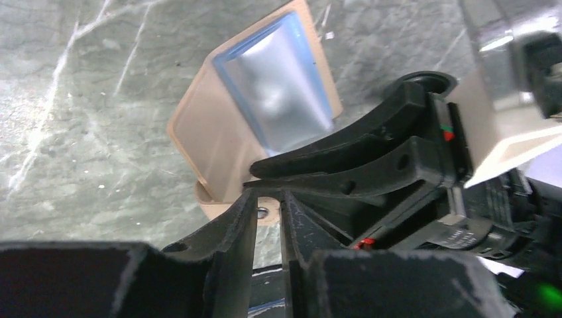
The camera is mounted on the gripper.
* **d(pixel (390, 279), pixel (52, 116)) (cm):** 20.9
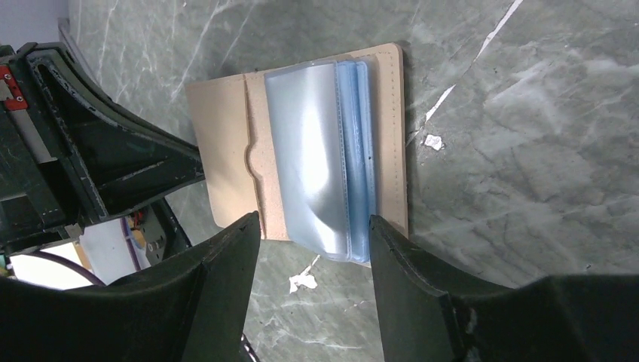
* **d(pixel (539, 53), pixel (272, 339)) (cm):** 25.9
